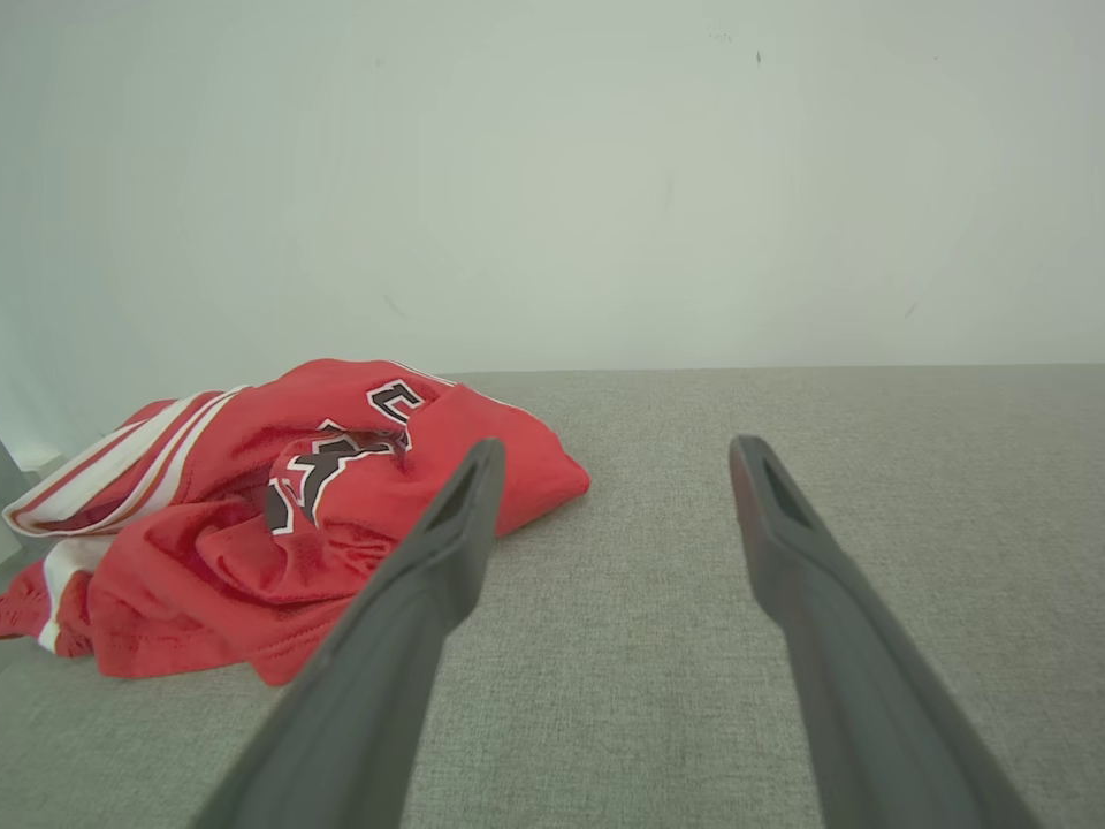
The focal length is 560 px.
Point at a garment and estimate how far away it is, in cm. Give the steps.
Location: (254, 518)
Edge pixels: (48, 650), (465, 386)
Apparent span = sqrt((465 - 48)^2 + (650 - 386)^2) = 494 px
Physical span ≈ 23.4 cm
Depth = focal length * physical span / apparent span = 560 * 23.4 / 494 = 26.5 cm
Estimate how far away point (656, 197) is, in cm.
58.6
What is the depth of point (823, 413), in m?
0.387
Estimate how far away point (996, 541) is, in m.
0.270
